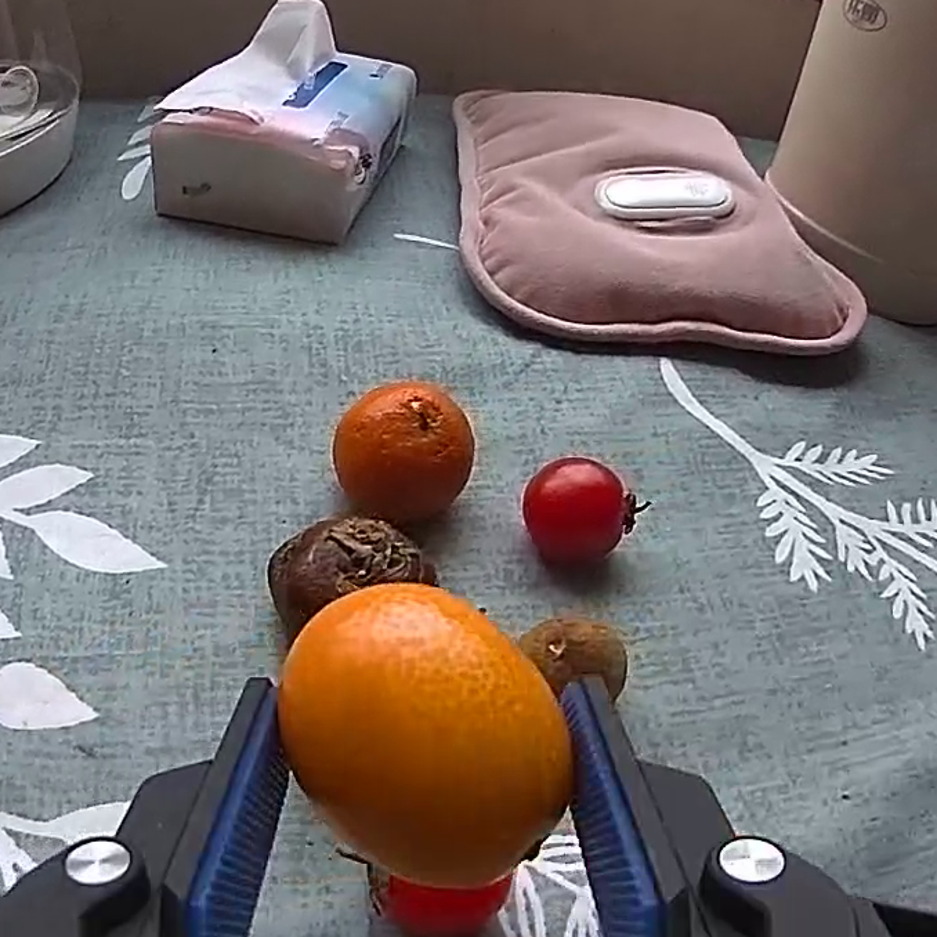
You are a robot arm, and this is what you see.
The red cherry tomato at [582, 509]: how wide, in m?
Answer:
The red cherry tomato at [582, 509]: about 0.030 meters.
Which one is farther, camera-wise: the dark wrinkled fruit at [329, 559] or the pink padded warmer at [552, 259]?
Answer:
The pink padded warmer is farther.
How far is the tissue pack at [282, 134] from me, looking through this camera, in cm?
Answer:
It's 32.7 centimeters away.
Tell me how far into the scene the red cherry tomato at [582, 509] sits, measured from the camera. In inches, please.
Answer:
Roughly 8.9 inches from the viewpoint.
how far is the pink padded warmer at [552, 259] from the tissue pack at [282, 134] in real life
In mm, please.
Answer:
I get 122 millimeters.
